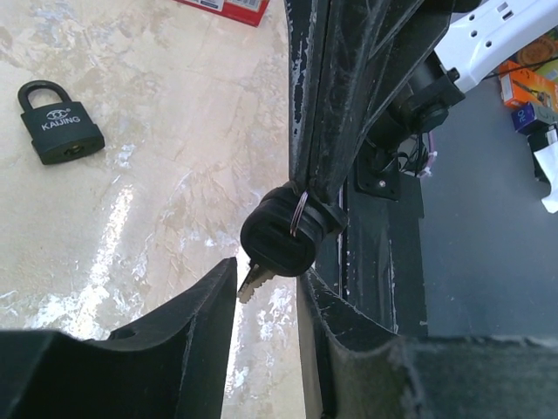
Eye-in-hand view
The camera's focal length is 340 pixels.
* **the black padlock at (64, 134) measured width (mm):** 52
